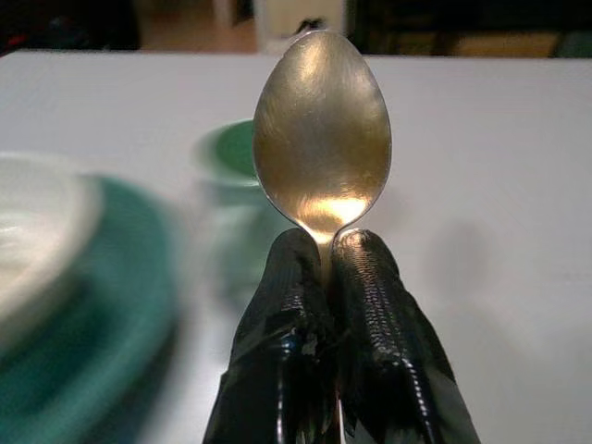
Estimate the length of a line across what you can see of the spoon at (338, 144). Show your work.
Real size ≈ 4.5 cm
Edge pixels: (265, 192), (387, 114)
Size in pixels = √((387 - 265)² + (192 - 114)²) = 145 px
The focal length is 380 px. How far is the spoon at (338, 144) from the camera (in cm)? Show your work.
Distance = focal length · real size / size in pixels = 380 · 4.5 / 145 = 11.8 cm
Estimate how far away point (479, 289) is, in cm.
23.3
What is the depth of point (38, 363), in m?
0.18
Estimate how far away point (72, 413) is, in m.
0.14
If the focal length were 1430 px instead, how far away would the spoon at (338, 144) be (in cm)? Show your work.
Distance = focal length · real size / size in pixels = 1430 · 4.5 / 145 = 44.4 cm
